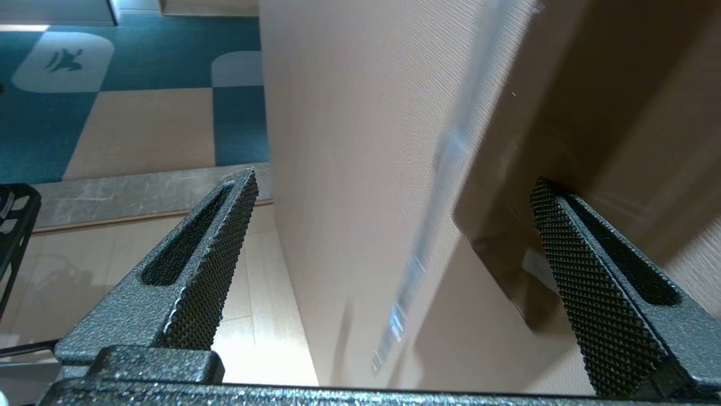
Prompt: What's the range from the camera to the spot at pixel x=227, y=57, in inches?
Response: About 86.4 inches from the camera.

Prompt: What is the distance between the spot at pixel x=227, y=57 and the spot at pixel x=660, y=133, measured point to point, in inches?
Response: Best guess: 96.1 inches.

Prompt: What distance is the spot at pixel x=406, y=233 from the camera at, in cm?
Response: 28.9 centimeters.

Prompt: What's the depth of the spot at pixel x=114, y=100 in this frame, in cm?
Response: About 176.3 centimeters.

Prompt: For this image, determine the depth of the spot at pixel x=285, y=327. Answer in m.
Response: Somewhere near 1.026 meters.

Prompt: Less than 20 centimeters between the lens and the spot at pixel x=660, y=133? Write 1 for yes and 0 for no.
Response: 1

